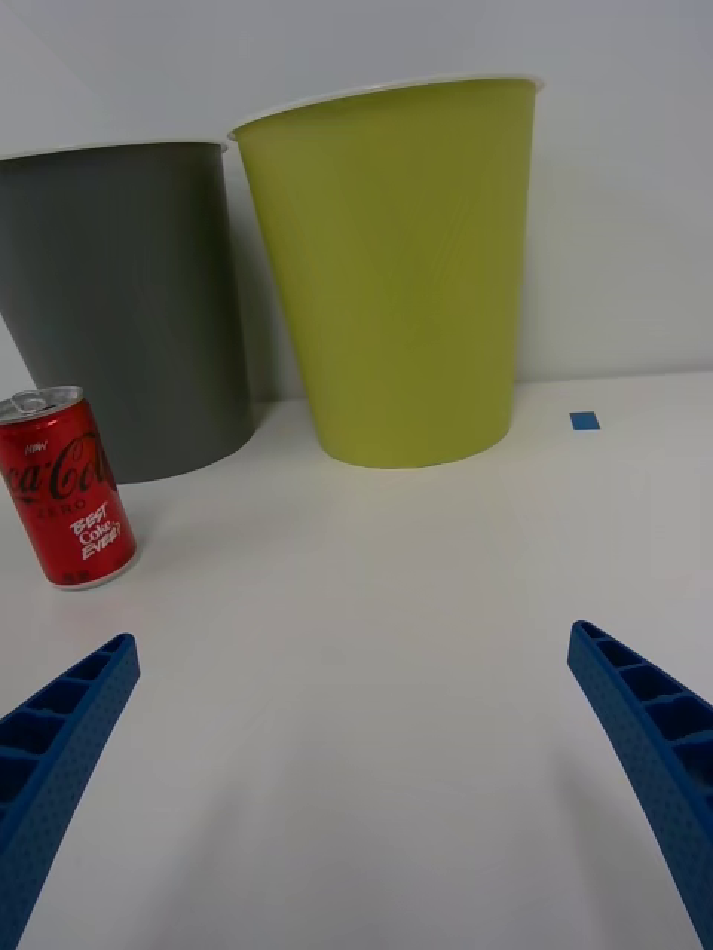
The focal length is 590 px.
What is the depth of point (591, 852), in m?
0.168
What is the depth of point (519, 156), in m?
0.347
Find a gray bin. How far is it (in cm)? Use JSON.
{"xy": [134, 299], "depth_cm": 39.2}
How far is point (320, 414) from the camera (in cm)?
43.8
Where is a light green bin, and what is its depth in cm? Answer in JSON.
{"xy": [403, 269], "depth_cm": 34.7}
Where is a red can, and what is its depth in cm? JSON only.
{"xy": [67, 490], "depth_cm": 30.1}
